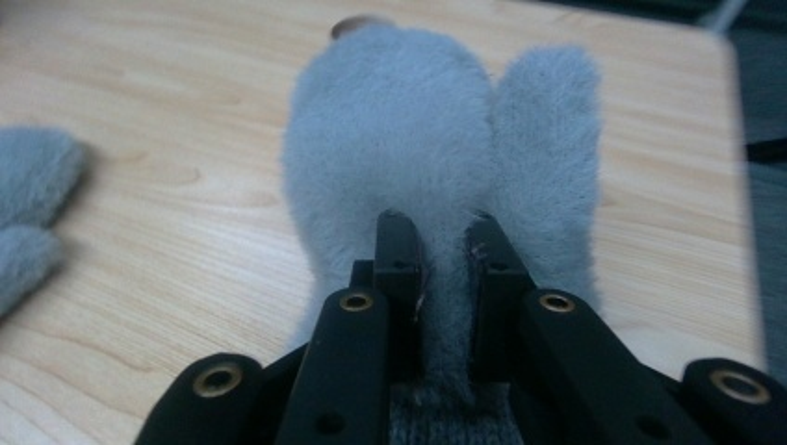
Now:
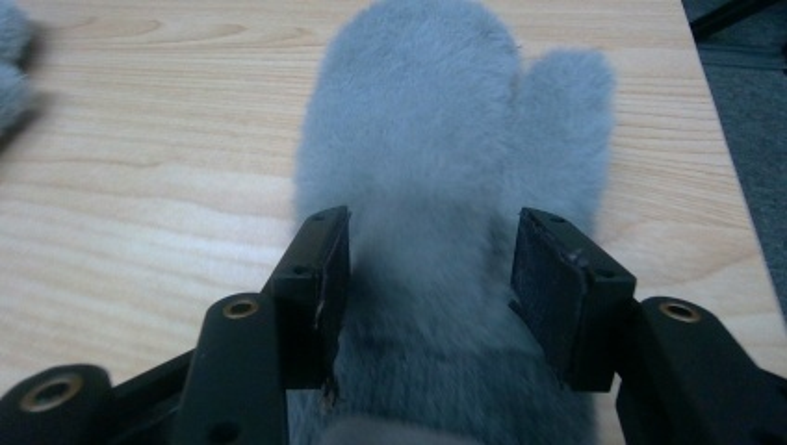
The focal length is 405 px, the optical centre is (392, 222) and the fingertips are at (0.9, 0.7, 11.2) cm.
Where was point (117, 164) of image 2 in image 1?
[113, 358]
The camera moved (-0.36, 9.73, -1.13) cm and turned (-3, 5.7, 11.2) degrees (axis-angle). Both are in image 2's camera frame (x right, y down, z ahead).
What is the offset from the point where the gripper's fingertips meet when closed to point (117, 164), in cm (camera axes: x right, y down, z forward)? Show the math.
Same point in image 1: (113, 358)
Lens distortion: small
With the camera's turn undone = (113, 358) rotated by (3, -5.7, -11.2) degrees = (88, 402)
Shift in y = 402 − 164 = 238 px
Pixels from centre = 402 − 222 = 180 px
Depth = (focal length × move down − pixels from centre × move ahead) / shift = (405 × 9.73 − 180 × (-1.13)) / 238 = (3940.65 − (-203.4)) / 238 = 4144.05 / 238 = 17.4 cm
Right of the camera = (x − centre x) × depth / focal length = (117 − 392) × 17.4 / 405 = -11.8 cm
Down from the camera = (y − centre y) × depth / focal length = (164 − 222) × 17.4 / 405 = -2.5 cm
Offset = (right, down, depth) − fingertips = (-11.8, -2.5, 17.4) − (0.9, 0.7, 11.2) = (-12.7, -3.2, 6.2) cm
If I closed now, would that point be between the fingertips? no
